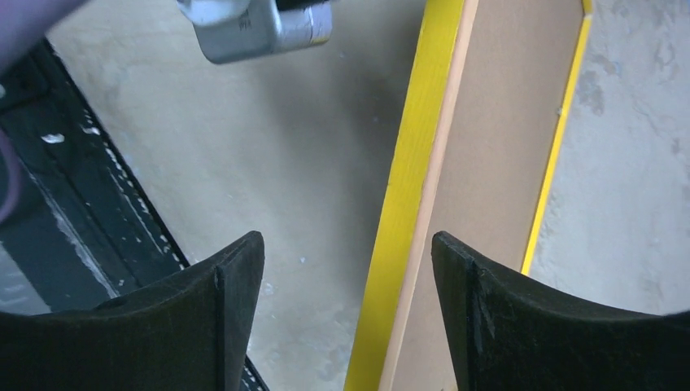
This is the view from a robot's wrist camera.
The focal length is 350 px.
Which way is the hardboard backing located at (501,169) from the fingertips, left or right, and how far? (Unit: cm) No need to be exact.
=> right: 11 cm
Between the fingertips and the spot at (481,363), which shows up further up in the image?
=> the fingertips
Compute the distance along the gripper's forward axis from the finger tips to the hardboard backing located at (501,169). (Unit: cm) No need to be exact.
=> 10 cm
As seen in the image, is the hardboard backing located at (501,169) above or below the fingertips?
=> above
